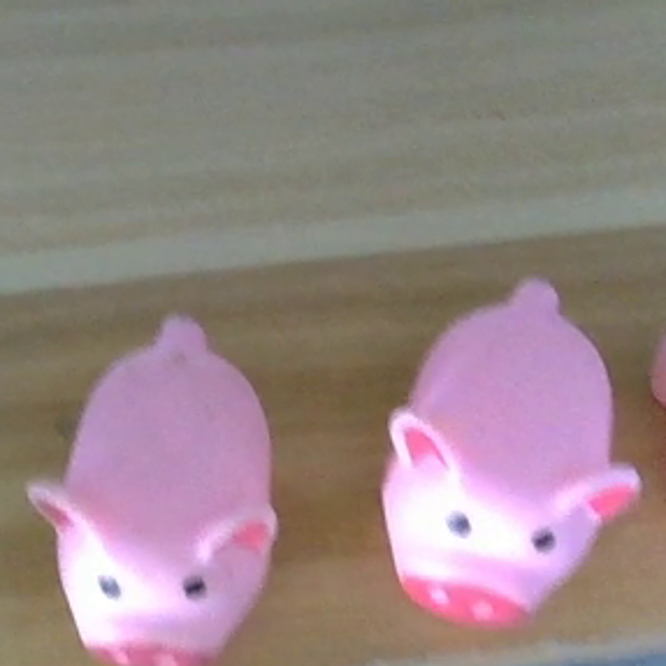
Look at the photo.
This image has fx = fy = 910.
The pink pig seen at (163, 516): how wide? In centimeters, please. Probably around 3.3 cm.
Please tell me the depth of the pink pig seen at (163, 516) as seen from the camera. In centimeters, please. Approximately 12.1 cm.
